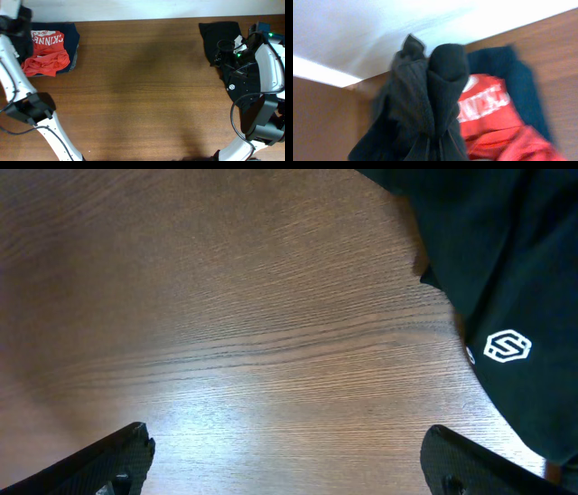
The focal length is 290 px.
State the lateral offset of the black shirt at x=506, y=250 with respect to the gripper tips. Around 4.5 in right.
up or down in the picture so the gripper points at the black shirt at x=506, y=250 Nudge it up.
